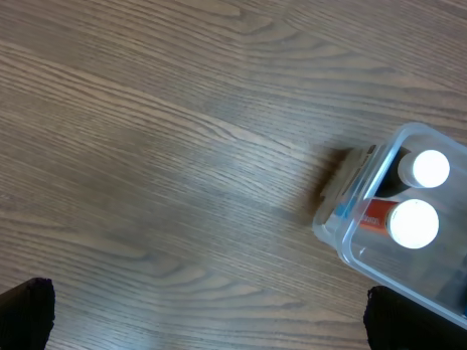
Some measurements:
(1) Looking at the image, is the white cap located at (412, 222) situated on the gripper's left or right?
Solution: right
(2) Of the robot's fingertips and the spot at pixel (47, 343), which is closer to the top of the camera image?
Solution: the robot's fingertips
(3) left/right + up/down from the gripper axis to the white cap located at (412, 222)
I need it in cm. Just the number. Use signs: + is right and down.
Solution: 14.1, 5.1
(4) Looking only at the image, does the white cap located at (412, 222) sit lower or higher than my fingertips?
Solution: higher
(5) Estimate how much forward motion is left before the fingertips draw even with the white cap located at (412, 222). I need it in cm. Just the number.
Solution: 11.8
